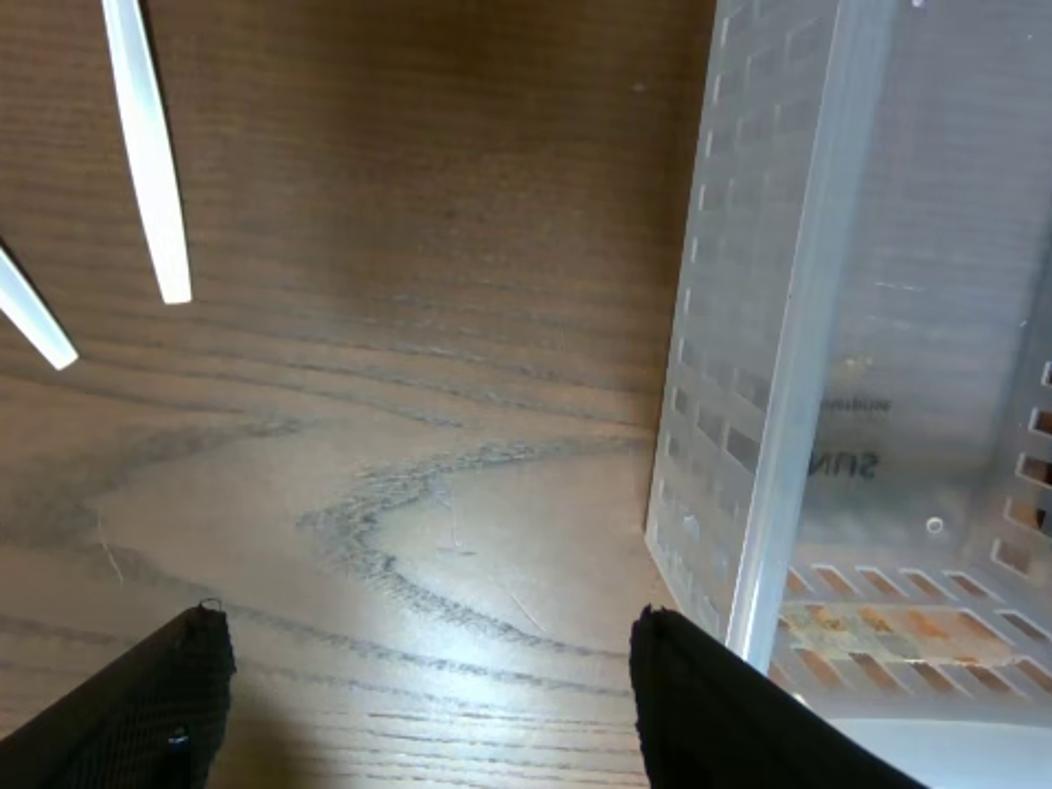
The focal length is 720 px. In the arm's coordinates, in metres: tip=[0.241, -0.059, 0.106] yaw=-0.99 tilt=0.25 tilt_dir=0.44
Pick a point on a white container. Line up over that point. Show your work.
White container: pixel (893, 364)
Going straight down, the gripper lands at: (407, 427)
Error right in the picture ≈ 0.143 m
Error up in the picture ≈ 0.020 m
Picture right, in the arm's axes = (cos(yaw), sin(yaw)) = (cos(-0.99), sin(-0.99)) = (0.549, -0.836)
Picture up, in the arm's axes = (-sin(yaw), cos(yaw)) = (0.836, 0.549)
Move = error right · picture right + error up · picture up = 0.143 · (0.549, -0.836) + 0.020 · (0.836, 0.549) = (0.095, -0.109) m
New position = tip + move = (0.241, -0.059) + (0.095, -0.109) = (0.336, -0.168) m
Distance to move = √(0.095² + (-0.109)²) = 0.145 m
Lined up before moving (within 0.02 m)? 0.145 ≥ 0.02, so no
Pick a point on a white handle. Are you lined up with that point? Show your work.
White handle: pixel (134, 69)
Going straight down, the gripper lands at: (407, 427)
Error right in the picture ≈ -0.072 m
Error up in the picture ≈ 0.098 m
Picture right, in the arm's axes = (cos(yaw), sin(yaw)) = (cos(-0.99), sin(-0.99)) = (0.549, -0.836)
Picture up, in the arm's axes = (-sin(yaw), cos(yaw)) = (0.836, 0.549)
Move = error right · picture right + error up · picture up = -0.072 · (0.549, -0.836) + 0.098 · (0.836, 0.549) = (0.042, 0.114) m
New position = tip + move = (0.241, -0.059) + (0.042, 0.114) = (0.283, 0.055) m
Distance to move = √(0.042² + 0.114²) = 0.121 m
Lined up (within 0.02 m)? 0.121 ≥ 0.02, so no
